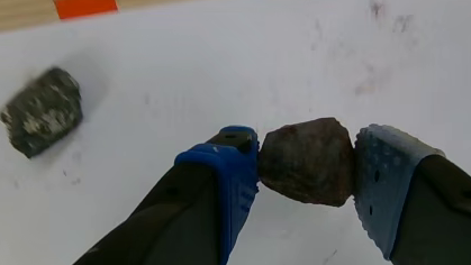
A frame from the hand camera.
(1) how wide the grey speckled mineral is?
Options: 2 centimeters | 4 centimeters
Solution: 2 centimeters
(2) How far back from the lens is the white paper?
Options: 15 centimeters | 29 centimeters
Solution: 15 centimeters
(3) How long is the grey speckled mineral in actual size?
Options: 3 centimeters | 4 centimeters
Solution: 3 centimeters
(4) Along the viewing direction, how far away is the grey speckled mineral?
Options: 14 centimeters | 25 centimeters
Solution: 14 centimeters
